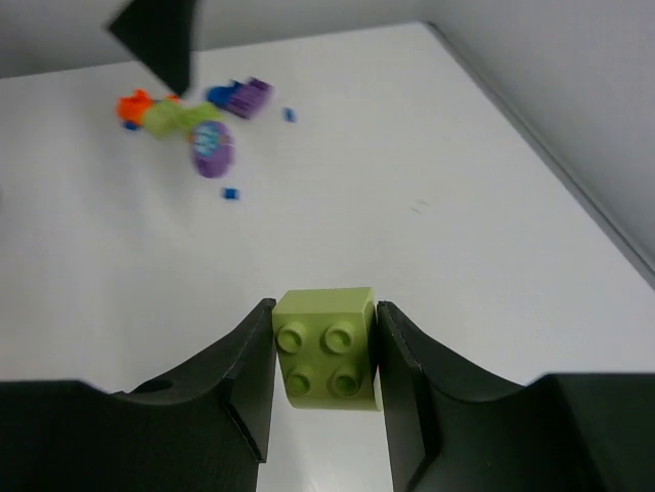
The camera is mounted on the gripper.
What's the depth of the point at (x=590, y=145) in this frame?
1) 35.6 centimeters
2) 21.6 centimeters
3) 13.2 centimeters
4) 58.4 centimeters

4

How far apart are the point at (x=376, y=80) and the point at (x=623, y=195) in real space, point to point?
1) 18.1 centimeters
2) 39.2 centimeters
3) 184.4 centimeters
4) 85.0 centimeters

2

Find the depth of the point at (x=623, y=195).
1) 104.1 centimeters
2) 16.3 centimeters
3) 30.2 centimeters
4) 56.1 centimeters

4

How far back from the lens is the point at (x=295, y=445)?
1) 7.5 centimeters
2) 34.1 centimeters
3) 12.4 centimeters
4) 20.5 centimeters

2

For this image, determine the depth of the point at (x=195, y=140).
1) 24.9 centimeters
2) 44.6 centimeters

2

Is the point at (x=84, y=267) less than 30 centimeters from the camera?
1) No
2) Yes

1

